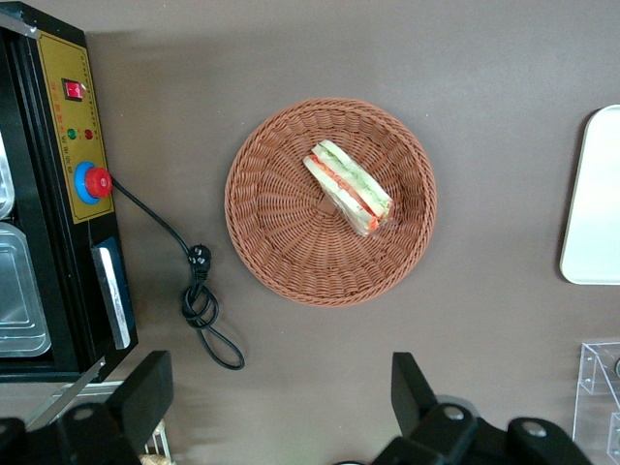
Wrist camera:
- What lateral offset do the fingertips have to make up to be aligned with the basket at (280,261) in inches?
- left: 1.4in
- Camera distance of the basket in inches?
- about 22.8in
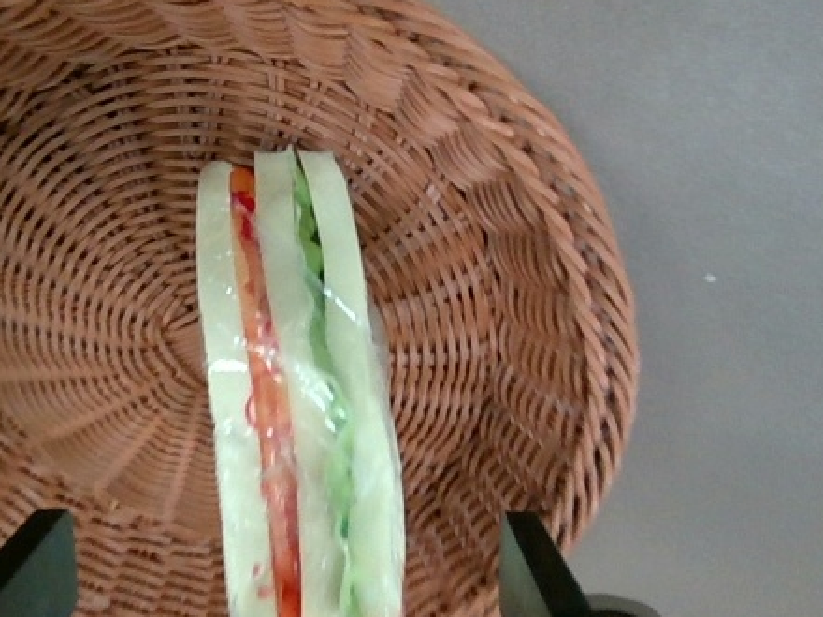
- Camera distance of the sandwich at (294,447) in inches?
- about 7.8in
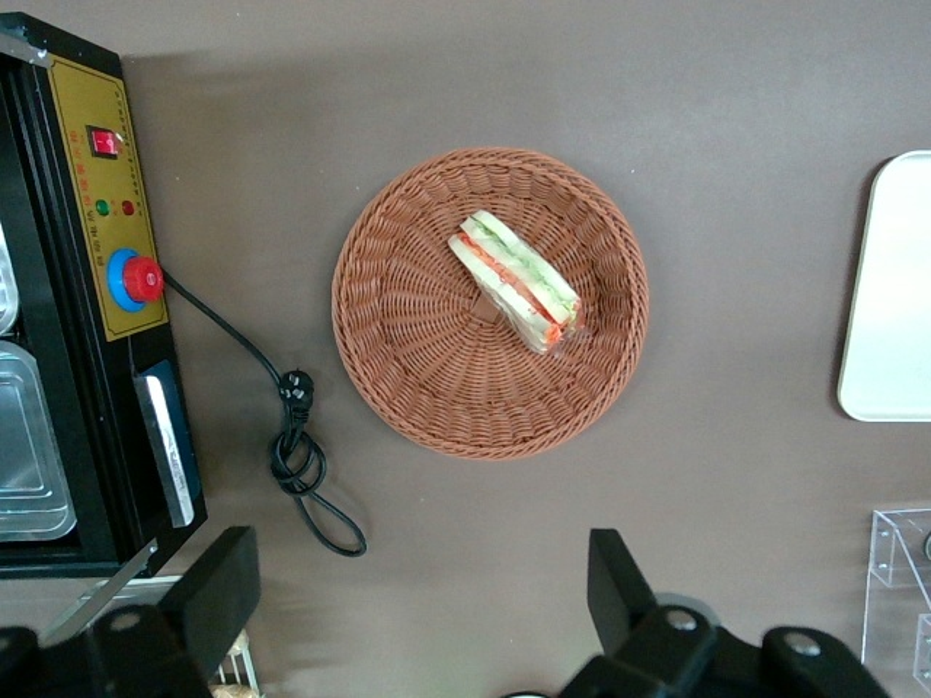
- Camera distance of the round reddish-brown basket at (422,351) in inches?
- about 22.7in
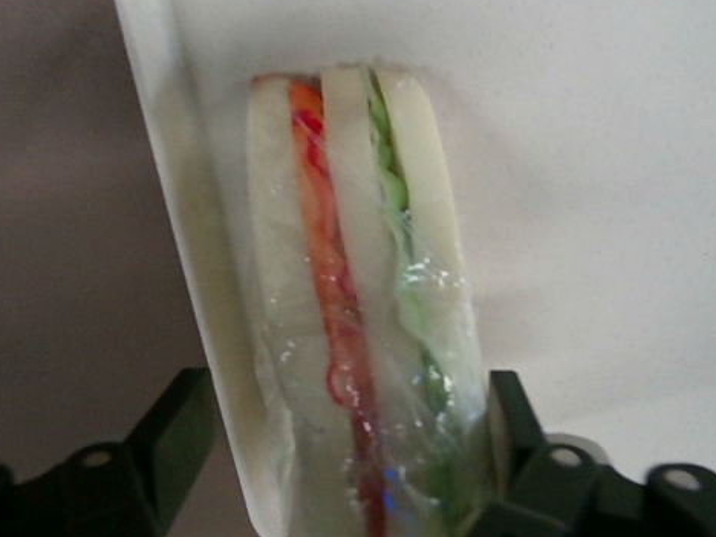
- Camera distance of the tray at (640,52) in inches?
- about 6.5in
